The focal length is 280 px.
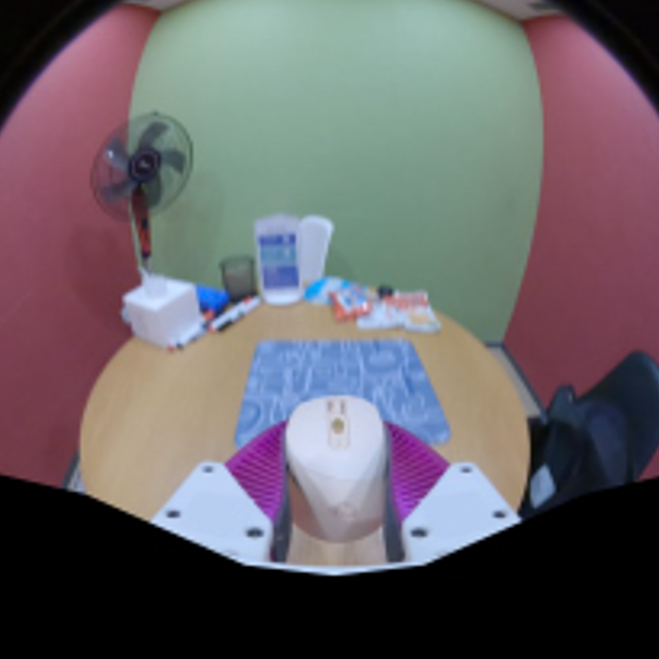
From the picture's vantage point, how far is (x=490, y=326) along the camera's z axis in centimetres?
166.7

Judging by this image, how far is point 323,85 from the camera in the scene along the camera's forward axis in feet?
3.05

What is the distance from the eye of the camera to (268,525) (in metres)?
0.07

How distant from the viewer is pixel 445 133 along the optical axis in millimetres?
1046

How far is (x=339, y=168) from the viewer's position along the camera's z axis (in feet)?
3.86

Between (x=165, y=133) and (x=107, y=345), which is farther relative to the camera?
(x=107, y=345)

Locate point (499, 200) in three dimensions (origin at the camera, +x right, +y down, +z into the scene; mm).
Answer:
(938, -703, 1219)

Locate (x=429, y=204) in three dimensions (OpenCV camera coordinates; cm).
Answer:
(50.5, -63.4, 126.4)

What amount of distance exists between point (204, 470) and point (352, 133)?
4.553ft

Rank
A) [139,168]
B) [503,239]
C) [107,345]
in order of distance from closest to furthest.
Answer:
1. [139,168]
2. [107,345]
3. [503,239]

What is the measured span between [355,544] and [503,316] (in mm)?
1822

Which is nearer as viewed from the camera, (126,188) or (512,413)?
(512,413)

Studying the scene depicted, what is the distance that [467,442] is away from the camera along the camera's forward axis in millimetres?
344

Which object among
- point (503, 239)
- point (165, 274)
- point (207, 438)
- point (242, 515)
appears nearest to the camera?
point (242, 515)

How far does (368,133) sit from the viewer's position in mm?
1075

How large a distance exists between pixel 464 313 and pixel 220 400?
158.7 cm

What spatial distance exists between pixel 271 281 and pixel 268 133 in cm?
91.9

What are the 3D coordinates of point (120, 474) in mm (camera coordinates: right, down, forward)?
(-292, 205, 263)

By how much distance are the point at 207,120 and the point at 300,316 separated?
119.7 centimetres

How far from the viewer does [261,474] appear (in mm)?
99

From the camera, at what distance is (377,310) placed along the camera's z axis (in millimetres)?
638

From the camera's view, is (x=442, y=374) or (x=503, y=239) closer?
(x=442, y=374)

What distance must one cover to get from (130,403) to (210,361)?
0.18m
